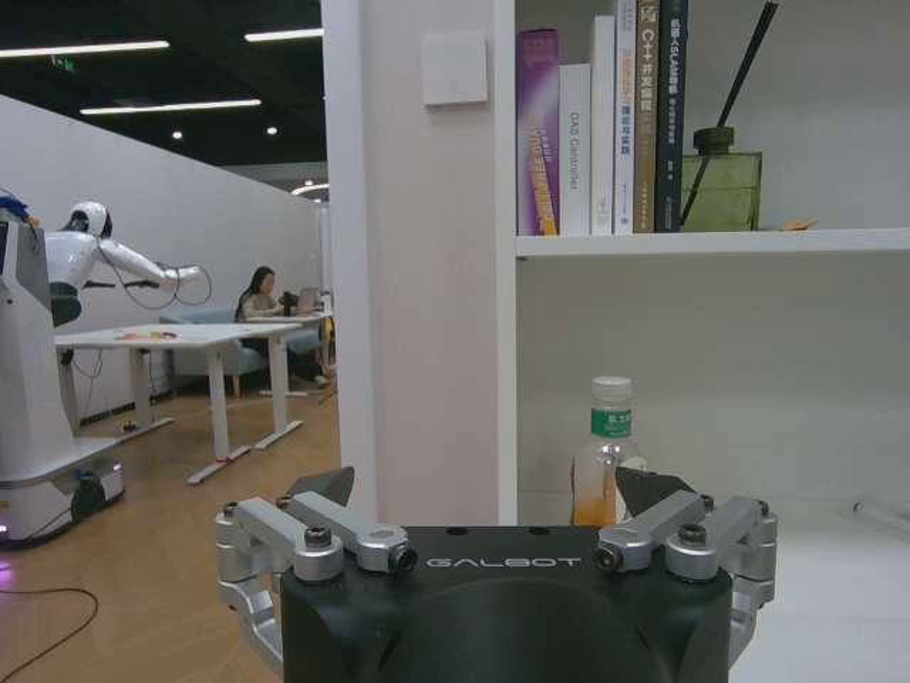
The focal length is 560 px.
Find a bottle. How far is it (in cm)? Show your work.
Position in the image: (599, 505)
Edge pixels: (577, 451), (639, 451)
Size in pixels = 639 - 577 = 62 px
Actual size ≈ 6.0 cm
Depth = focal length × actual size / size in pixels = 560 × 6.0 / 62 = 54.2 cm
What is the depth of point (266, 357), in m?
5.304
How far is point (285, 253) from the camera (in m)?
6.871
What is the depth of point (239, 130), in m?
6.539
